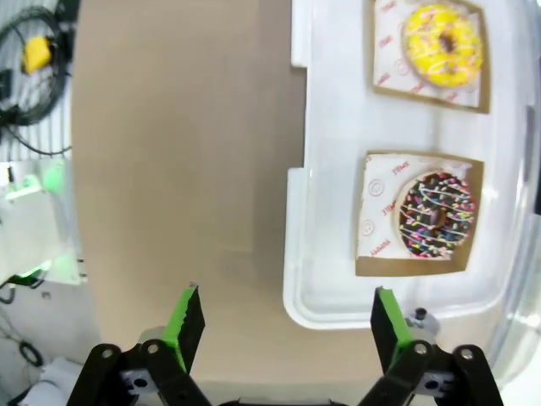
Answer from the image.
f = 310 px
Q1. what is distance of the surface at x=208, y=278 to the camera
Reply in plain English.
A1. About 35.3 centimetres from the camera.

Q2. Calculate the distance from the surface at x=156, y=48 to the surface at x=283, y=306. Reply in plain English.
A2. They're about 32.8 centimetres apart.

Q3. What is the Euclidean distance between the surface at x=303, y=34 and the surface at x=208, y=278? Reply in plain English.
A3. Somewhere around 28.2 centimetres.

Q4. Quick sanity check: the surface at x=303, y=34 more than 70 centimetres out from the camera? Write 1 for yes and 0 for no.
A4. 0

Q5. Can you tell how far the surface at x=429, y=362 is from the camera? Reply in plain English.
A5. Around 8.8 centimetres.

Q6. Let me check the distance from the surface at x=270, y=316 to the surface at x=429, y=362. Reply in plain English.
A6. I'd say 29.4 centimetres.

